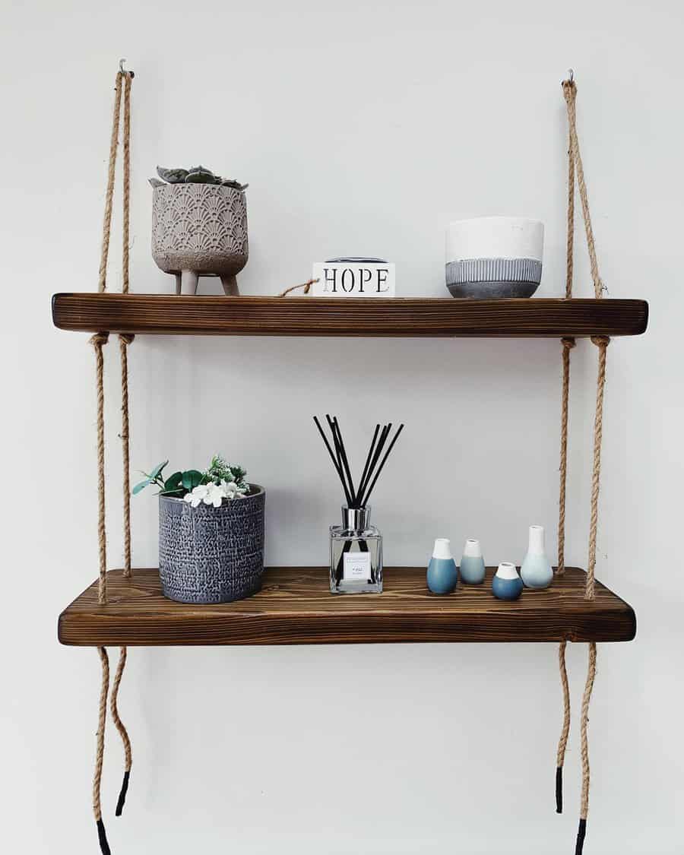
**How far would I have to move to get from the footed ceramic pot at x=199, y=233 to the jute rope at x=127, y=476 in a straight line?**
Roughly 32 centimeters.

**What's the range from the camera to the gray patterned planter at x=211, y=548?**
Roughly 123 centimeters.

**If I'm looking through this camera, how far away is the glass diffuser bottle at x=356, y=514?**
Roughly 127 centimeters.

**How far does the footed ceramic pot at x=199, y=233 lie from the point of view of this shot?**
Roughly 120 centimeters.

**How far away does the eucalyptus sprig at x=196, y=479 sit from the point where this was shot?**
Roughly 125 centimeters.

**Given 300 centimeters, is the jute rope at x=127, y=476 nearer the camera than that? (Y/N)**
Y.

